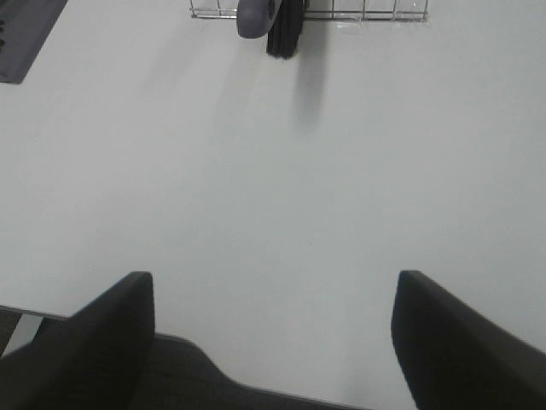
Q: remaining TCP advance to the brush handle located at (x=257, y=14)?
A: 261 mm
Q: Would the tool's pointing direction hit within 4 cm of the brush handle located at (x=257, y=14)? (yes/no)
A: No
